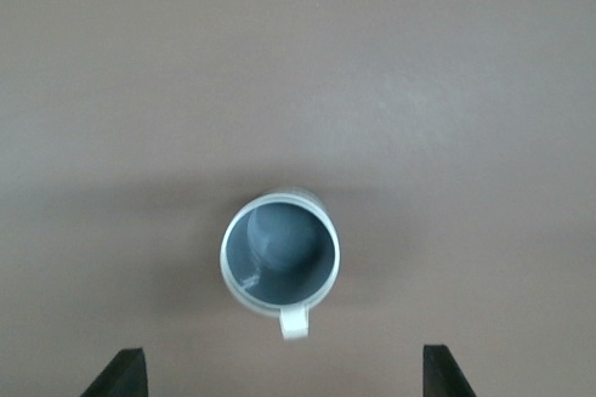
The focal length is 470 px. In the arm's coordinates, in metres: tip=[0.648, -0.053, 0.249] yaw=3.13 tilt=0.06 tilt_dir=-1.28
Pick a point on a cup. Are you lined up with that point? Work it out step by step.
Cup: pixel (279, 255)
Going straight down, the gripper lands at: (306, 237)
Error right in the picture ≈ -0.023 m
Error up in the picture ≈ -0.016 m
Picture right, in the arm's axes = (cos(yaw), sin(yaw)) = (cos(3.13), sin(3.13)) = (-1.000, 0.012)
Picture up, in the arm's axes = (-sin(yaw), cos(yaw)) = (-0.012, -1.000)
Move = error right * picture right + error up * picture up = -0.023 * (-1.000, 0.012) + (-0.016) * (-0.012, -1.000) = (0.023, 0.016) m
Goal = tip + move = (0.648, -0.053) + (0.023, 0.016) = (0.671, -0.037) m
Distance to move = sqrt(0.023^2 + 0.016^2) = 0.028 m
Lined up (within 0.02 m)? 0.028 >= 0.02, so no
